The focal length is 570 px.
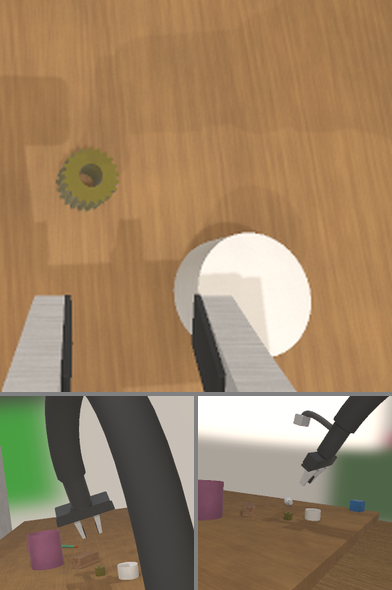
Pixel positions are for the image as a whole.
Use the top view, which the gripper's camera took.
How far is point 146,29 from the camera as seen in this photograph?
0.270 m

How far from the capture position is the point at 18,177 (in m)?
0.236

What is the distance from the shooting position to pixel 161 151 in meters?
0.262

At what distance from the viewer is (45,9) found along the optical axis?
0.832 ft

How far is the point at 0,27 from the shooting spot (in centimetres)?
24.4

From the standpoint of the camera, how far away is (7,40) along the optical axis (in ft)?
0.802
